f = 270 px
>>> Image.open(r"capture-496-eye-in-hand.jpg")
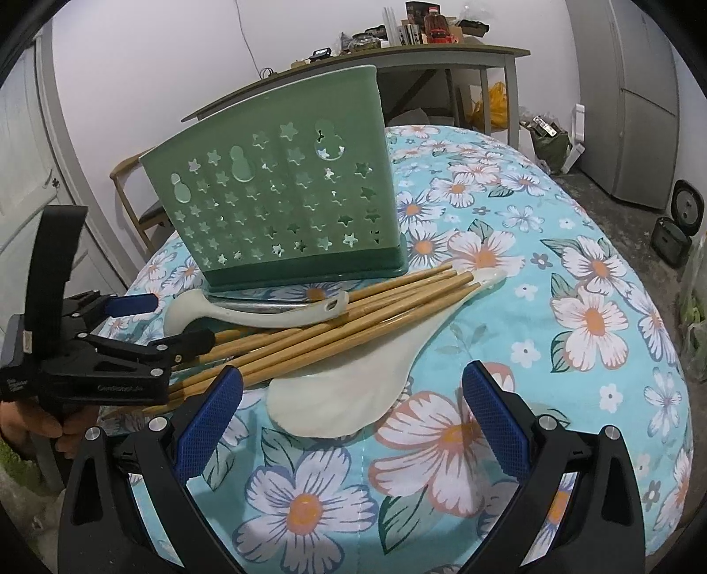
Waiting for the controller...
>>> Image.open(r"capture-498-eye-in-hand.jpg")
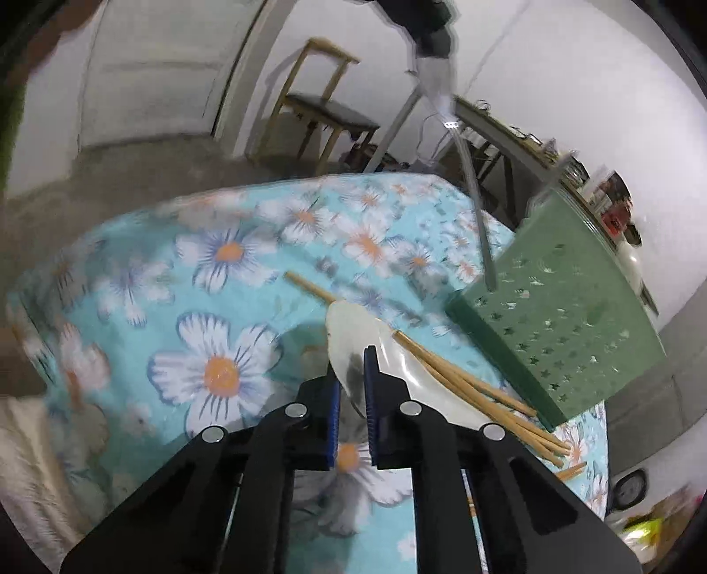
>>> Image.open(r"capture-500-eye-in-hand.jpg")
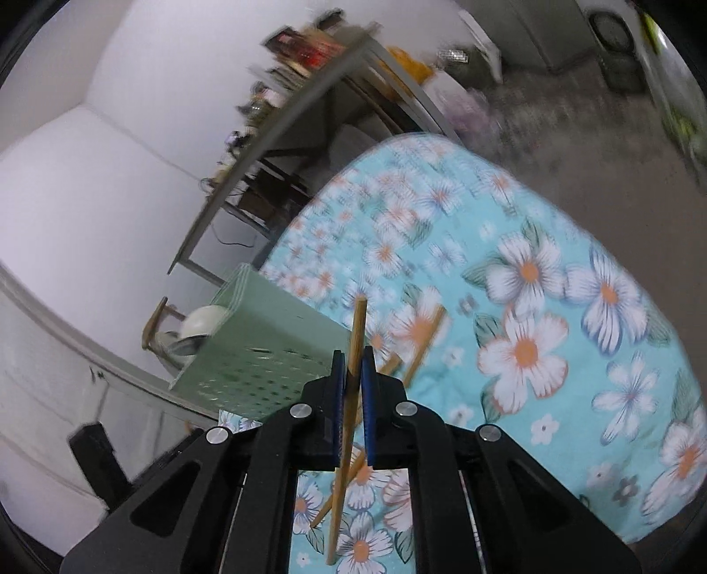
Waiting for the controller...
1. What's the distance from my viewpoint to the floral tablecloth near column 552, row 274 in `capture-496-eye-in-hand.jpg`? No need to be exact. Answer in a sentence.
From where the picture was taken, the floral tablecloth near column 552, row 274 in `capture-496-eye-in-hand.jpg` is about 15 cm away.
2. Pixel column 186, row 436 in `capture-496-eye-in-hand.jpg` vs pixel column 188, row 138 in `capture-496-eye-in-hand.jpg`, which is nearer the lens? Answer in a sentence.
Of pixel column 186, row 436 in `capture-496-eye-in-hand.jpg` and pixel column 188, row 138 in `capture-496-eye-in-hand.jpg`, nearest the camera position is pixel column 186, row 436 in `capture-496-eye-in-hand.jpg`.
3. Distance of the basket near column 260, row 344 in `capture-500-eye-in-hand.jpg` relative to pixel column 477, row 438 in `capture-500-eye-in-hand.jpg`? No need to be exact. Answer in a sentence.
The distance from pixel column 477, row 438 in `capture-500-eye-in-hand.jpg` to the basket near column 260, row 344 in `capture-500-eye-in-hand.jpg` is 17 cm.
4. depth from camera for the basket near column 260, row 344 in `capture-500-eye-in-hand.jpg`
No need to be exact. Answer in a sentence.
Looking through the camera, the basket near column 260, row 344 in `capture-500-eye-in-hand.jpg` is about 20 cm away.
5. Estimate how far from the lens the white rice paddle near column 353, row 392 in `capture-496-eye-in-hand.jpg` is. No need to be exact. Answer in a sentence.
Seen from the camera, the white rice paddle near column 353, row 392 in `capture-496-eye-in-hand.jpg` lies at a depth of 13 cm.
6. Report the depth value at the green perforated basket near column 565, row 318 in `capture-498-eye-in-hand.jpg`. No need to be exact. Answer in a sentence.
Relative to the camera, the green perforated basket near column 565, row 318 in `capture-498-eye-in-hand.jpg` sits at a depth of 16 cm.
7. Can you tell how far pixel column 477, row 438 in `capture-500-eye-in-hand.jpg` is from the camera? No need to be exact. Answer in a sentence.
The z-distance from the camera to pixel column 477, row 438 in `capture-500-eye-in-hand.jpg` is 7 cm.
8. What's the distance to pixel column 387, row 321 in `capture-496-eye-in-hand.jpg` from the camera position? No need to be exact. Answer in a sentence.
Measured from the camera, pixel column 387, row 321 in `capture-496-eye-in-hand.jpg` is 15 cm away.
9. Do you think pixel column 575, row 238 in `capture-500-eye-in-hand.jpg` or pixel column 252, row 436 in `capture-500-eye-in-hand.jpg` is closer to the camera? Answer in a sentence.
From the camera's viewpoint, the closer of pixel column 575, row 238 in `capture-500-eye-in-hand.jpg` and pixel column 252, row 436 in `capture-500-eye-in-hand.jpg` is pixel column 252, row 436 in `capture-500-eye-in-hand.jpg`.
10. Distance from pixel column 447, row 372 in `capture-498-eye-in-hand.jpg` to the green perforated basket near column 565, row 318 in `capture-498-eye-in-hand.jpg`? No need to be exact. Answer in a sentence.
distance from the green perforated basket near column 565, row 318 in `capture-498-eye-in-hand.jpg` to pixel column 447, row 372 in `capture-498-eye-in-hand.jpg` is roughly 11 cm
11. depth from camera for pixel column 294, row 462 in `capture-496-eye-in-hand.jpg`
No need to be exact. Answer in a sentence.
In camera coordinates, pixel column 294, row 462 in `capture-496-eye-in-hand.jpg` has a depth of 11 cm.
